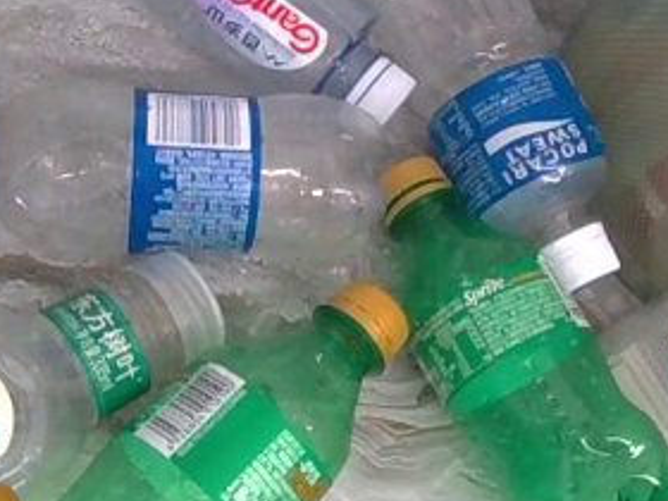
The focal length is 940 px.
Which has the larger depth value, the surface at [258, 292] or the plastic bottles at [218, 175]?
the surface at [258, 292]
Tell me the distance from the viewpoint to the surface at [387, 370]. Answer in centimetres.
36.8 centimetres
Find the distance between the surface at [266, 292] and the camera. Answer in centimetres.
36.7 centimetres
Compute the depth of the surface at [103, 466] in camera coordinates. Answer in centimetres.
28.8 centimetres
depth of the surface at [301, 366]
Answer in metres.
0.316 metres
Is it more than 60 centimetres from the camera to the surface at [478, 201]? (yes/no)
no
